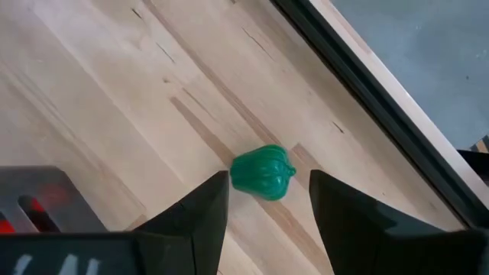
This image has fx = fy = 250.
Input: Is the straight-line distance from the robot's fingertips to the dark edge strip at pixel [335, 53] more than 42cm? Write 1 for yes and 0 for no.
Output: 0
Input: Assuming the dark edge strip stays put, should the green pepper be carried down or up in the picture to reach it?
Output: up
